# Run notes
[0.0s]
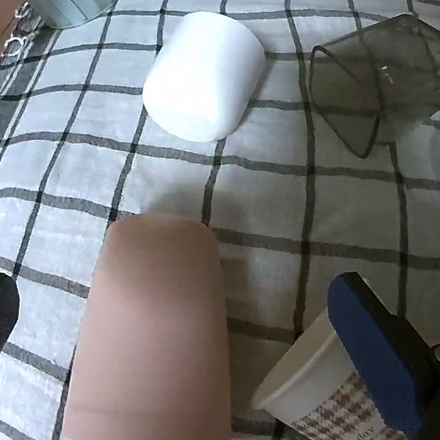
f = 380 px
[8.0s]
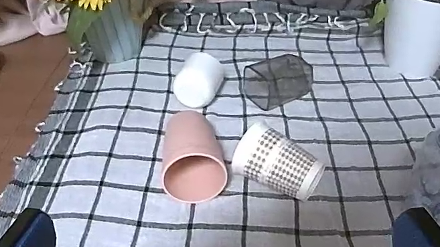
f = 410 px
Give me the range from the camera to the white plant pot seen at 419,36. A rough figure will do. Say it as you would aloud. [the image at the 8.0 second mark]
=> twenty-five inches
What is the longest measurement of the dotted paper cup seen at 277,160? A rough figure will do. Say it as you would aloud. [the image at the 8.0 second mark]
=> four inches
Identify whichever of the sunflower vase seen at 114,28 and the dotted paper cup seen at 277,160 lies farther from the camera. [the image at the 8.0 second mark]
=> the sunflower vase
